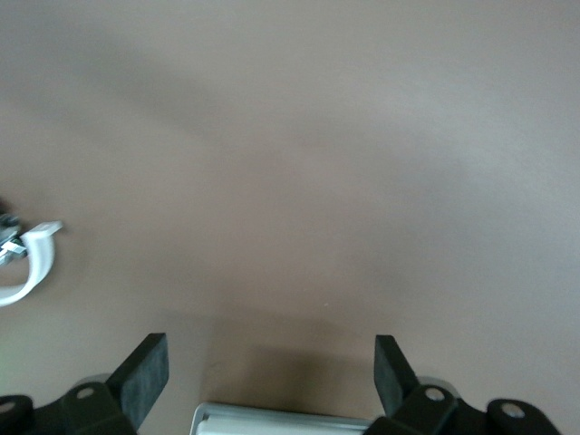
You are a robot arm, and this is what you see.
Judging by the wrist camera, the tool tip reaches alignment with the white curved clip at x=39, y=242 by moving up.
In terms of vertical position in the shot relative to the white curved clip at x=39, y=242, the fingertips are further down.
